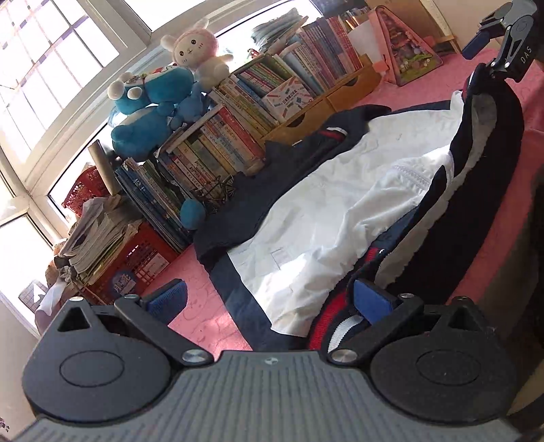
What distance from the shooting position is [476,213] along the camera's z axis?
15.8 cm

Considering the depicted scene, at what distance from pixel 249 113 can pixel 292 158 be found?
0.258m

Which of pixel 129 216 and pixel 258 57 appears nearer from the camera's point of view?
pixel 129 216

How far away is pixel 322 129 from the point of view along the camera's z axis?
59.6 centimetres

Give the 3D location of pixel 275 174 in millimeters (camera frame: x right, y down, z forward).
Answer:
(10, -98, 541)

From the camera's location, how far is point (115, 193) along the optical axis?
0.570m

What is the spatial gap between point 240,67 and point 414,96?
49.5 cm

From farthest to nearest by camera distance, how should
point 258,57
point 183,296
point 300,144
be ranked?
point 258,57 → point 300,144 → point 183,296

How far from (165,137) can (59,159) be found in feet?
1.532

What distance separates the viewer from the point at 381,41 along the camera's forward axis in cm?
55.1

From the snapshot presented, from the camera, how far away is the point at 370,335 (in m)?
0.068

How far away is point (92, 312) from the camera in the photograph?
73 millimetres

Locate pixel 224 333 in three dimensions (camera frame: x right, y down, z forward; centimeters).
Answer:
(-5.5, 13.3, 27.7)

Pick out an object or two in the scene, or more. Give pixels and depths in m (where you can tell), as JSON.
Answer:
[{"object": "navy jacket", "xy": [237, 201], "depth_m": 0.556}, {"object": "red-and-white ribbed band", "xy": [336, 316]}, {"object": "red crate", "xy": [135, 265], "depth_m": 0.608}, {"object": "pink bedcover", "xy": [201, 306], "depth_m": 0.365}]

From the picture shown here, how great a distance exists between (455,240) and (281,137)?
0.585 meters

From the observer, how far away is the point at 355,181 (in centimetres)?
35.4

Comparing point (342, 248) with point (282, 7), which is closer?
point (342, 248)

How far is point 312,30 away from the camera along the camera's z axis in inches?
25.60
